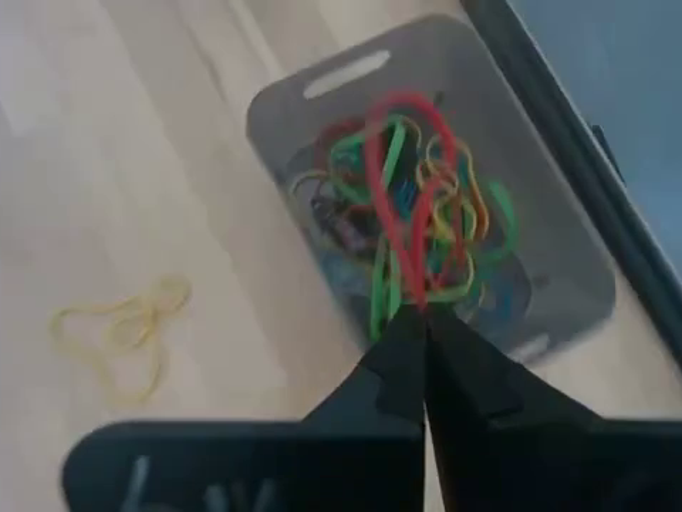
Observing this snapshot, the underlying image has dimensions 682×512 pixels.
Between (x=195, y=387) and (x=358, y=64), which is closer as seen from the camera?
(x=358, y=64)

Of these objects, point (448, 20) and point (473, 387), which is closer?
point (473, 387)

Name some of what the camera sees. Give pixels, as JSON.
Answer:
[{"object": "red rubber band", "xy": [411, 169]}]

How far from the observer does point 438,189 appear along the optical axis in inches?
12.22

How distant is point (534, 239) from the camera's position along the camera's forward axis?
315 millimetres

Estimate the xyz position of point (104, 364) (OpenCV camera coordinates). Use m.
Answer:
(-0.155, 0.072, 0.310)

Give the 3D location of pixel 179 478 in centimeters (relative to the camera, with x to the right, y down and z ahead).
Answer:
(-1.2, 1.7, 3.5)

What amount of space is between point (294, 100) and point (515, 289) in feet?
0.624

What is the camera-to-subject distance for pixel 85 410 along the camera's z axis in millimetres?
306

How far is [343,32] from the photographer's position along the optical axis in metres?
0.347

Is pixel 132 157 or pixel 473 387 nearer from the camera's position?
pixel 473 387

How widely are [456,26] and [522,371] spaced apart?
24.9 centimetres

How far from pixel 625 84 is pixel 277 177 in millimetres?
1319

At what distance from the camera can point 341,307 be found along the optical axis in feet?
1.042

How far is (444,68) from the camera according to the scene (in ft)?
0.986

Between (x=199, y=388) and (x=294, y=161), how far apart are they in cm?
16.7

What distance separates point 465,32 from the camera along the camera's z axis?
10.49 inches

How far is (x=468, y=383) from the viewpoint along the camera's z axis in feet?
0.220
